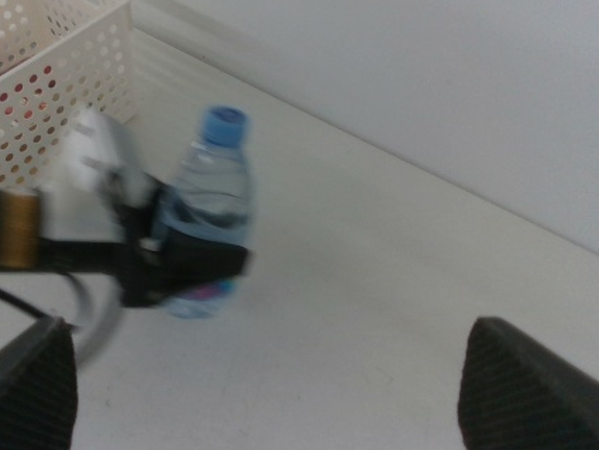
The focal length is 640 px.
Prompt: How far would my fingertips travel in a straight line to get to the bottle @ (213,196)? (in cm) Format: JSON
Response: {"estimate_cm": 29.0}

